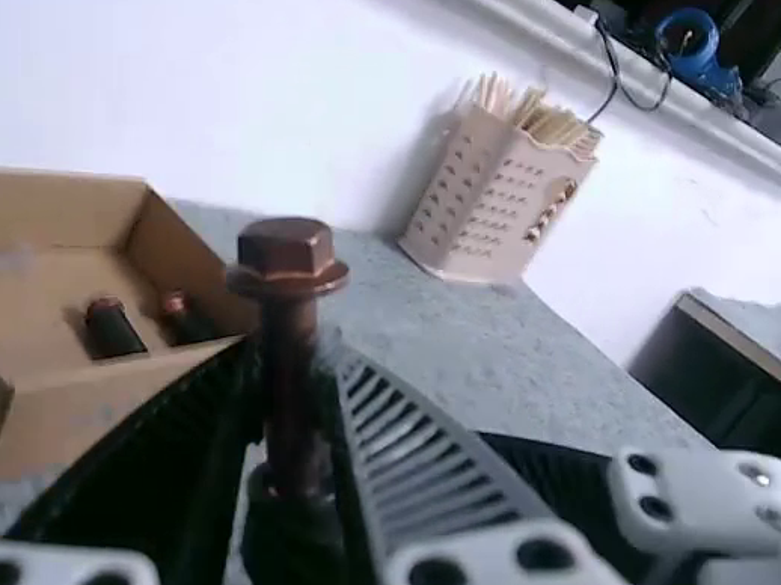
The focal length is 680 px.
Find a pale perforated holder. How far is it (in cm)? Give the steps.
Location: (499, 193)
Endpoints: (462, 279), (527, 134)
Span in pixels = sqrt((527 - 462)^2 + (279 - 134)^2) = 159 px
Real span: about 15.8 cm
Depth = focal length * real span / span in pixels = 680 * 15.8 / 159 = 67.6 cm
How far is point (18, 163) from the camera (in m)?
0.47
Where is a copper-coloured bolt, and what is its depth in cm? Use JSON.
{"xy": [288, 263], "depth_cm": 11.0}
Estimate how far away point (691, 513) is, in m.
0.12
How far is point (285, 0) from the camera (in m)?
0.50
